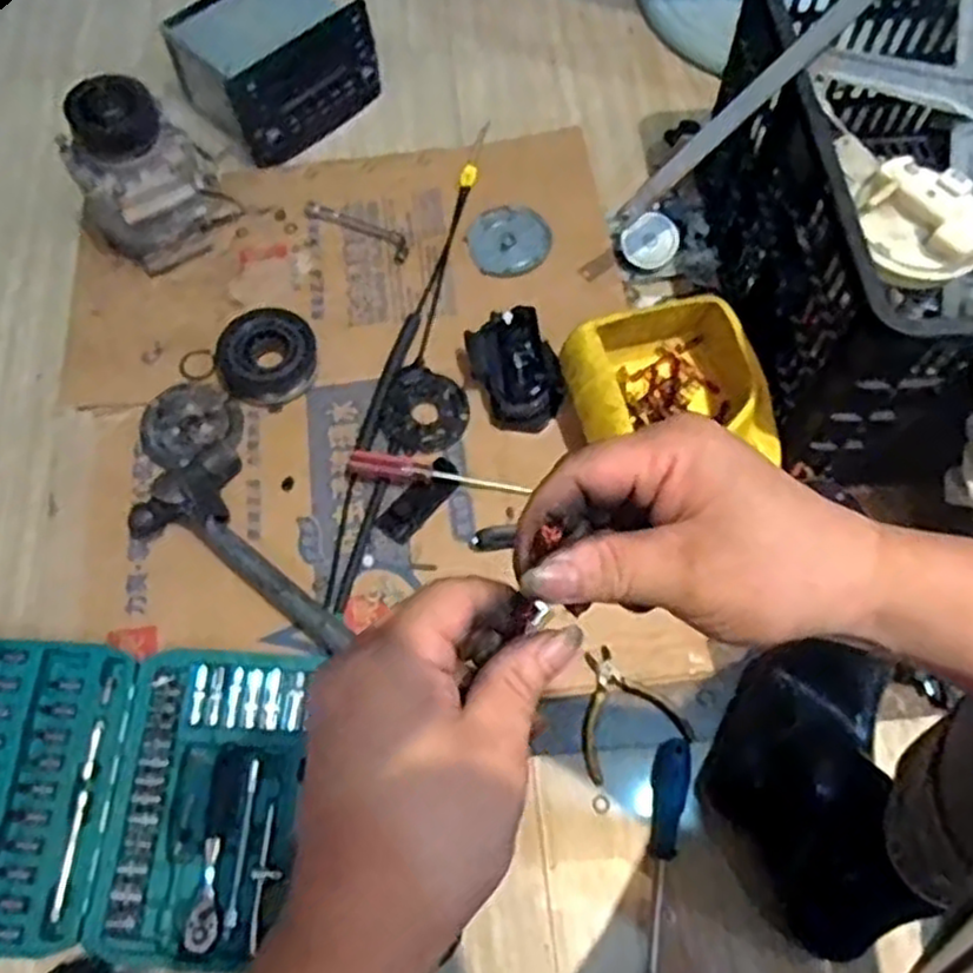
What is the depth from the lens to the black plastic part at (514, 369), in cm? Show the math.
Opposite edges: (492, 313), (544, 428)
True size parallel to the image plane ≈ 13.2 cm
Size in the image = √((544 − 492)² + (428 − 313)²) = 126 px
Focal length ≈ 850 px
Depth = focal length × true size / size in the image = 850 × 13.2 / 126 = 89.0 cm
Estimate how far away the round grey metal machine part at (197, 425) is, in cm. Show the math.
Opposite edges: (139, 427), (243, 427)
True size parallel to the image plane ≈ 10.9 cm
Size in the image = 243 − 139 = 104 px
Depth = focal length × true size / size in the image = 850 × 10.9 / 104 = 89.1 cm
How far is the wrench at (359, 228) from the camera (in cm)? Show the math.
Opposite edges: (307, 202), (408, 254)
True size parallel to the image plane ≈ 13.7 cm
Size in the image = √((408 − 307)² + (254 − 202)²) = 114 px
Depth = focal length × true size / size in the image = 850 × 13.7 / 114 = 102.1 cm
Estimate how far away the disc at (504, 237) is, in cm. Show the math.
Opposite edges: (466, 241), (552, 241)
True size parallel to the image plane ≈ 10.1 cm
Size in the image = 552 − 466 = 86 px
Depth = focal length × true size / size in the image = 850 × 10.1 / 86 = 99.8 cm
